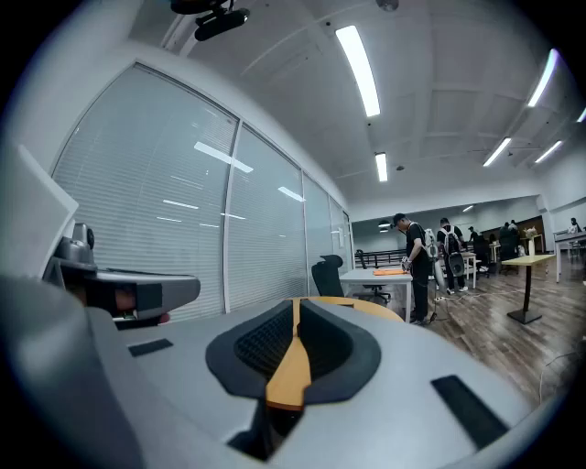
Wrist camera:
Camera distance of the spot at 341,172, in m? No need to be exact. I'd say 4.22 m.
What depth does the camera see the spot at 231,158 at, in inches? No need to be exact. The depth is 39 in.
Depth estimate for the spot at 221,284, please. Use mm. I'd say 819 mm.
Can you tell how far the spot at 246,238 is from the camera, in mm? It's about 1046 mm away.
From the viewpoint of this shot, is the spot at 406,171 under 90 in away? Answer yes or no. No
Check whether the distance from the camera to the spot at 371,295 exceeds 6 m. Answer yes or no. No
